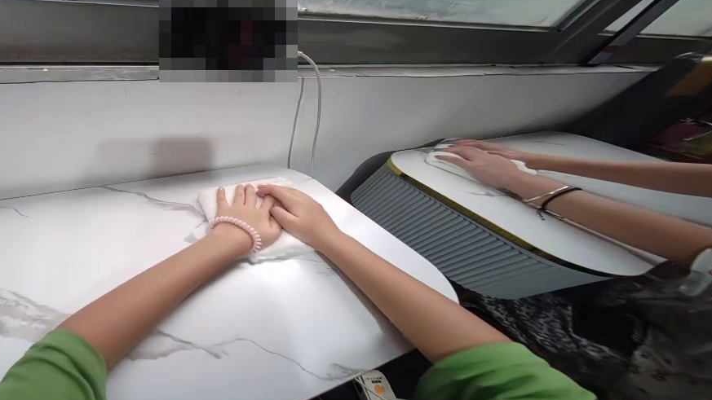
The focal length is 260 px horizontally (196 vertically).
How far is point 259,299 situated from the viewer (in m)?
0.280

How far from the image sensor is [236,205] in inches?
13.66

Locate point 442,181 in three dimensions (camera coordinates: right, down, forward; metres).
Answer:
(0.146, -0.047, 0.721)

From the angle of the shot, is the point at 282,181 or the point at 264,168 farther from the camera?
the point at 264,168

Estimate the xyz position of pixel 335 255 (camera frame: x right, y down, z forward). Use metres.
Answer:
(-0.016, 0.085, 0.347)

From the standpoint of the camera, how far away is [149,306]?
17.0 cm

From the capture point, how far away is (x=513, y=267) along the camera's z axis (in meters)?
0.668

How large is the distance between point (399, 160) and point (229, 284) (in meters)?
0.541

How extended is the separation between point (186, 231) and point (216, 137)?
220mm

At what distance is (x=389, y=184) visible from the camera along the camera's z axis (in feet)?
2.361

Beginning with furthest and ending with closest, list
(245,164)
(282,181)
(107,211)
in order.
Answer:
(245,164)
(282,181)
(107,211)

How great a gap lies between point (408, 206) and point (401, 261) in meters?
0.273

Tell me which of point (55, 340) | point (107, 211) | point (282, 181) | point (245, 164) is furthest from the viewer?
point (245, 164)

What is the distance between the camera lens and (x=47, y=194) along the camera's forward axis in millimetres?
215

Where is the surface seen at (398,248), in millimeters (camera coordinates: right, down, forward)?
(55, 92, 472)

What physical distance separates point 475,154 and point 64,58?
790mm

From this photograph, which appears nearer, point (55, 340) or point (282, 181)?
point (55, 340)

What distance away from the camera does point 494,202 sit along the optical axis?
71.6cm

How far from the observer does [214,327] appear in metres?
0.230

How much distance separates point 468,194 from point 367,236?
0.303 metres

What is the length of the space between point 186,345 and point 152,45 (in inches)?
19.32

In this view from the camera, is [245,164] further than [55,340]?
Yes

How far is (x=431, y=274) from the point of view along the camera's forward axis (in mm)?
454
